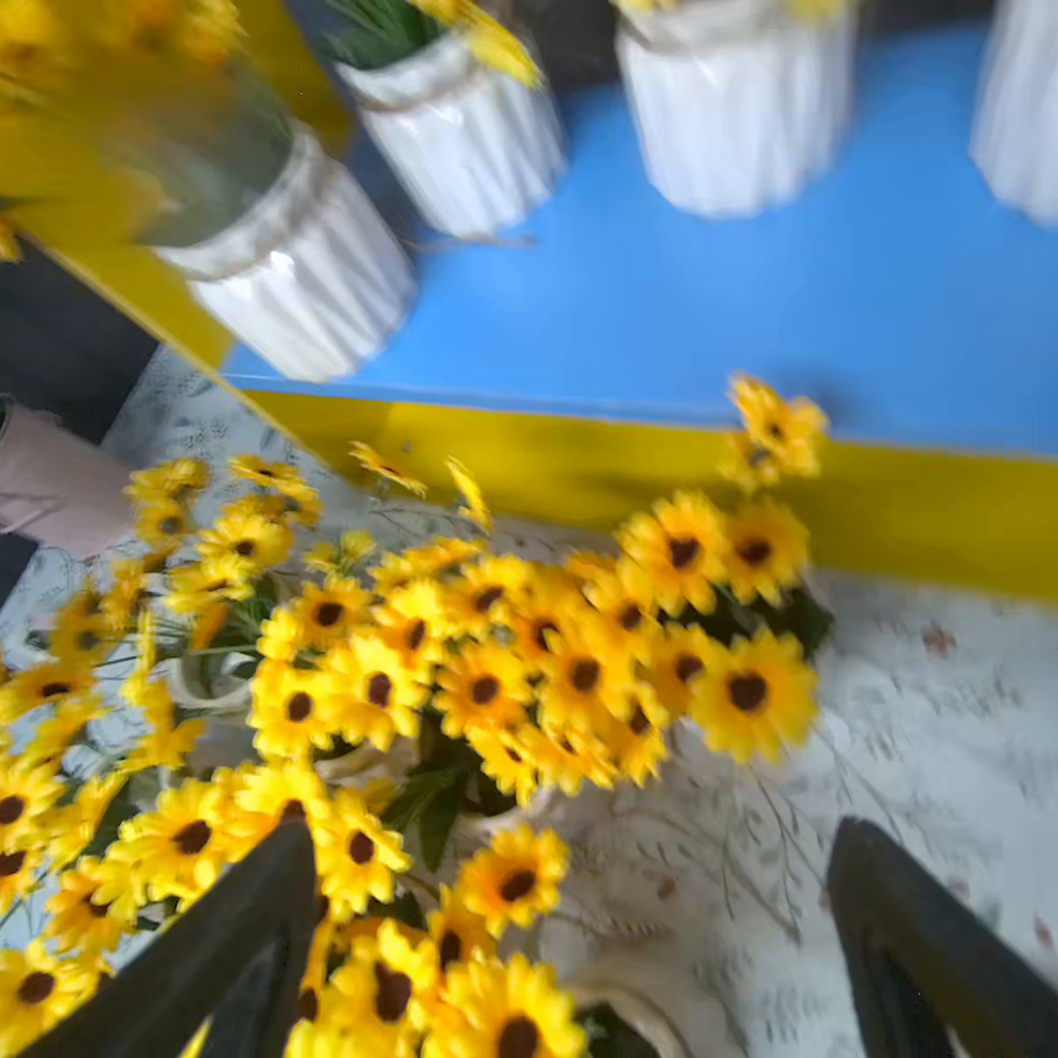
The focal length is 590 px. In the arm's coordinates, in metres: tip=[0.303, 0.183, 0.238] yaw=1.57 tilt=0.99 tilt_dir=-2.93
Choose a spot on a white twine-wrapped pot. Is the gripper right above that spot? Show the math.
White twine-wrapped pot: at (305, 277)
Where the gripper would land: (735, 862)
Gap right in the picture ~ -0.149 m
Gap up in the picture ~ 0.219 m
Picture right, in the arm's axes = (cos(yaw), sin(yaw)) = (cos(1.57), sin(1.57)) = (0.001, 1.000)
Picture up, in the arm's axes = (-sin(yaw), cos(yaw)) = (-1.000, 0.001)
Move = gap right * picture right + gap up * picture up = -0.149 * (0.001, 1.000) + 0.219 * (-1.000, 0.001) = (-0.219, -0.149) m
Goal = tip + move = (0.303, 0.183) + (-0.219, -0.149) = (0.084, 0.034) m
Length of the move = sqrt((-0.219)**2 + (-0.149)**2) = 0.265 m
Lined up (within 0.02 m)? 0.265 >= 0.02, so no
